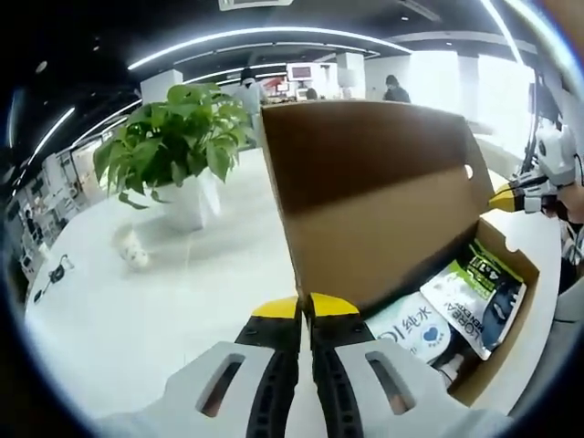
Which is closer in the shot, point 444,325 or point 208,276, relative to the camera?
point 444,325

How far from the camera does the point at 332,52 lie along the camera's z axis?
4.48 meters

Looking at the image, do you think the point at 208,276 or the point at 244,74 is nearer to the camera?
the point at 208,276

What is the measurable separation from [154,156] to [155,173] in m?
0.03

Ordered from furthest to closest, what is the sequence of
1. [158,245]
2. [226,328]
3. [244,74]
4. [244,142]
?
[244,74], [244,142], [158,245], [226,328]

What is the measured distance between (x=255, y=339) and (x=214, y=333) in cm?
20.0

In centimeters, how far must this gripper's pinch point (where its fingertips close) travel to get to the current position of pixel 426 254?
14.6

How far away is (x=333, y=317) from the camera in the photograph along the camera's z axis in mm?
82

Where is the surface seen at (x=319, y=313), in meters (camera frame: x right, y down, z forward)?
(0.010, 0.050, 0.086)

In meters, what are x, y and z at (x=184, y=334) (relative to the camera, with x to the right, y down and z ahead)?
(-0.162, 0.172, 0.196)

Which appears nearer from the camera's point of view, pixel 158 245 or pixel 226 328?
pixel 226 328

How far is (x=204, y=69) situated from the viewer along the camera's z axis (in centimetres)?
419.4

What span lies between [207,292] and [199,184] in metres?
0.21

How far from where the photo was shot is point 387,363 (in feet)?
0.15

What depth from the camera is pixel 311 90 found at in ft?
9.09

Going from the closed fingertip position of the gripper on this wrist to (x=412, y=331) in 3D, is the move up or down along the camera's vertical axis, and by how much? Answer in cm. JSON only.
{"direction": "down", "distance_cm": 6.0}

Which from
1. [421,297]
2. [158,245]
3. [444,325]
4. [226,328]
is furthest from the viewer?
[158,245]

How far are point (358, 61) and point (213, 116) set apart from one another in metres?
6.41

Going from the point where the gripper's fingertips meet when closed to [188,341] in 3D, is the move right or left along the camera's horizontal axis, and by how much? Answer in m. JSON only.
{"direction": "left", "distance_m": 0.150}

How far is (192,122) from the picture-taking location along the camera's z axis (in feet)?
0.93

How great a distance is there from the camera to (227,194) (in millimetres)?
525

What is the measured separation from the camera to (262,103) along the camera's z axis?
2.44 meters

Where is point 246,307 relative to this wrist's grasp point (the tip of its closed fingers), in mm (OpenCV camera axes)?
(-71, 82, 116)

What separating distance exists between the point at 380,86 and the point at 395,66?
86.8 centimetres

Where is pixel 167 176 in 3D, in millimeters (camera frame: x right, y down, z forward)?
(-238, -64, 285)

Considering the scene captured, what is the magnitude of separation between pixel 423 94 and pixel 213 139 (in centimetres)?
551.3

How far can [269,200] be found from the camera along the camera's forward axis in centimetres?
47.5
